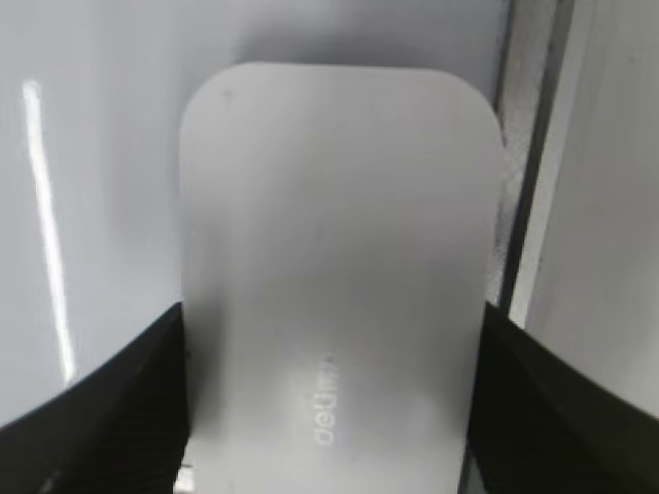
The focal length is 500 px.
> I'd like the distance from the camera to the eraser located at 335,279.
about 0.10 metres
